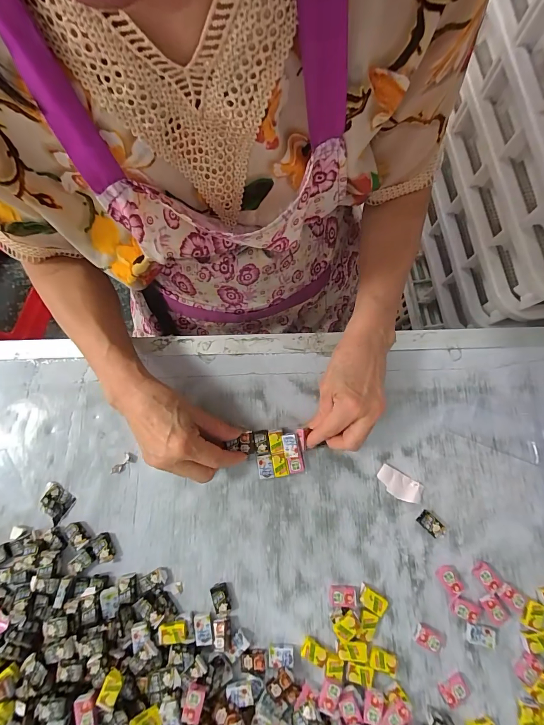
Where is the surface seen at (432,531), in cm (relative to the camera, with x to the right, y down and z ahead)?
(17.6, 18.6, 35.6)

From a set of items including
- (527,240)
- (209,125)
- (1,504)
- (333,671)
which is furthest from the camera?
(527,240)

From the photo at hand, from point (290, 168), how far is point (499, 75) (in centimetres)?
40.1

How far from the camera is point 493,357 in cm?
40.2

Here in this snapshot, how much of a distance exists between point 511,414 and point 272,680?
0.388 m

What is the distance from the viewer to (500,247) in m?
0.470

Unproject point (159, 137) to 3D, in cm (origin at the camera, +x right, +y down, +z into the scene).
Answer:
(-7.2, -14.5, 20.9)

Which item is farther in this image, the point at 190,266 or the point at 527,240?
the point at 527,240

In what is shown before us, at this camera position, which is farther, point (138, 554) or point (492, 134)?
point (492, 134)

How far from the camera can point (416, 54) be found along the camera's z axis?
0.200 metres

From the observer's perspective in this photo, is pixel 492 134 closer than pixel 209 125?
No

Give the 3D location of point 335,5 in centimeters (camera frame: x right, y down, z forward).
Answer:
(3.2, -18.4, 16.7)

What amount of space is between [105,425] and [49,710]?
263 millimetres

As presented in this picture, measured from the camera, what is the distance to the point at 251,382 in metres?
0.399

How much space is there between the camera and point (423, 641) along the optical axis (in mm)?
334

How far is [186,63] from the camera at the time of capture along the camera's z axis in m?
0.176

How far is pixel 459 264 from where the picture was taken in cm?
53.0

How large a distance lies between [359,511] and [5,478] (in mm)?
404

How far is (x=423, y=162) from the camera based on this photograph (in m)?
0.318

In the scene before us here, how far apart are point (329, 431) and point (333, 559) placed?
14.6cm

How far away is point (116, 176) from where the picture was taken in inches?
8.62

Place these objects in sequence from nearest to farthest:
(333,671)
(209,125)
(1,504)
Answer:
1. (209,125)
2. (333,671)
3. (1,504)

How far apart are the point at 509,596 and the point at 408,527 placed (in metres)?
0.117
